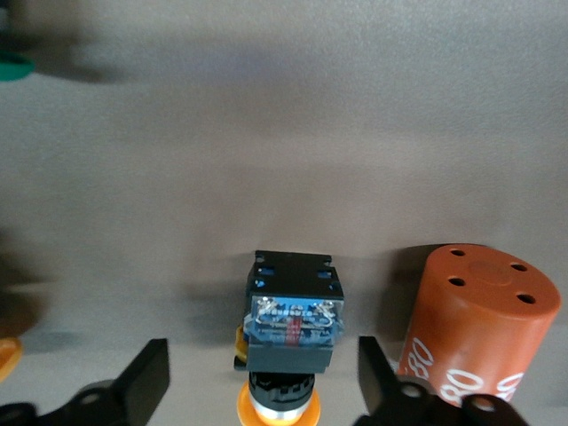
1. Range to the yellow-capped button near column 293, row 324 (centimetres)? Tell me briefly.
12.4 cm from the camera.
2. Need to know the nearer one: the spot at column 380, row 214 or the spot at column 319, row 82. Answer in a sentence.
It's the spot at column 319, row 82.
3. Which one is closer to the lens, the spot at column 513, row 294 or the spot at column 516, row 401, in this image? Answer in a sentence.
The spot at column 513, row 294 sits closer.
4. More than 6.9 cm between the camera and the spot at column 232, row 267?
yes
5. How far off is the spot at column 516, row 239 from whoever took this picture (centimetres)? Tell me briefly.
Depth: 14.6 cm.
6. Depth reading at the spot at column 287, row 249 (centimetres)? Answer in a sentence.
The spot at column 287, row 249 sits about 14.2 cm away.
